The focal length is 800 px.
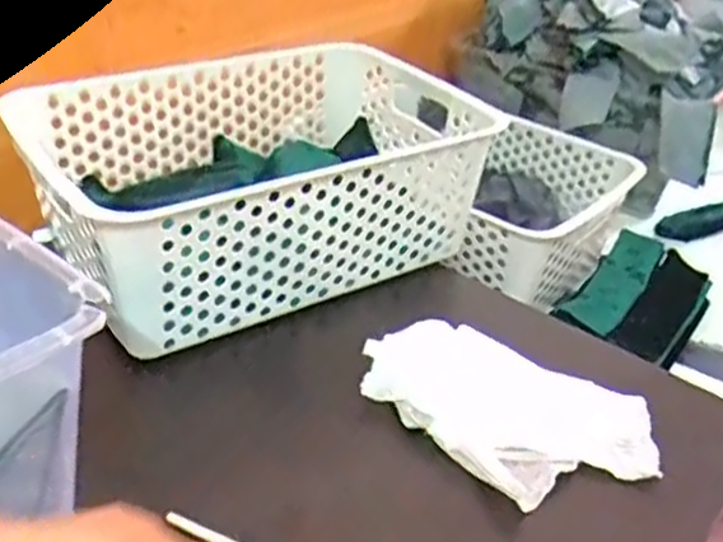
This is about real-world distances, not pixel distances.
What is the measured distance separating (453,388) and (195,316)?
0.16m

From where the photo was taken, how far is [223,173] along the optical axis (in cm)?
64.8

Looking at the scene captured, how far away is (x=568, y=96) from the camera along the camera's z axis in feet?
3.06

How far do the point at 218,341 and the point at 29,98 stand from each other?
21.5 centimetres

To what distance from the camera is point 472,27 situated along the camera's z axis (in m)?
1.04

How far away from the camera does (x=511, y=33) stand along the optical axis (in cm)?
98.4

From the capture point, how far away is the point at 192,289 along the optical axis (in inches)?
18.72

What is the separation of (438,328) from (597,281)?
286mm

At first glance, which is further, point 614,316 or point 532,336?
point 614,316

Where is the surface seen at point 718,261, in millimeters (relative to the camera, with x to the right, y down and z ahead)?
(410, -11, 920)

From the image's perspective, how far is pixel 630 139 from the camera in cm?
91.1

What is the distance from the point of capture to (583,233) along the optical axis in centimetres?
71.6

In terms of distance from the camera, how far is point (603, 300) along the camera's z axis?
2.334ft

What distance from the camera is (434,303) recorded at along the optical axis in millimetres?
587

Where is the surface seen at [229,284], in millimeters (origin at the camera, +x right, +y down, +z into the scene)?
(-82, 8, 493)

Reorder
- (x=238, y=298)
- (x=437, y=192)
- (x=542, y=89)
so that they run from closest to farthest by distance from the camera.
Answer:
(x=238, y=298)
(x=437, y=192)
(x=542, y=89)

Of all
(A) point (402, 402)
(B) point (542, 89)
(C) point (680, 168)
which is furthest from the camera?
(B) point (542, 89)

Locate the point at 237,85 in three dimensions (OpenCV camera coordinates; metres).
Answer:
(-0.102, -0.153, 0.655)

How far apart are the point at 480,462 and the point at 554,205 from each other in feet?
1.63

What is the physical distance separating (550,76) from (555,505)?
2.110 ft

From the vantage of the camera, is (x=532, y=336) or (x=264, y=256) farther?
(x=532, y=336)

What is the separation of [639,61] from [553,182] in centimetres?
16.3

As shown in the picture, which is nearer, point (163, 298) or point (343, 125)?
point (163, 298)
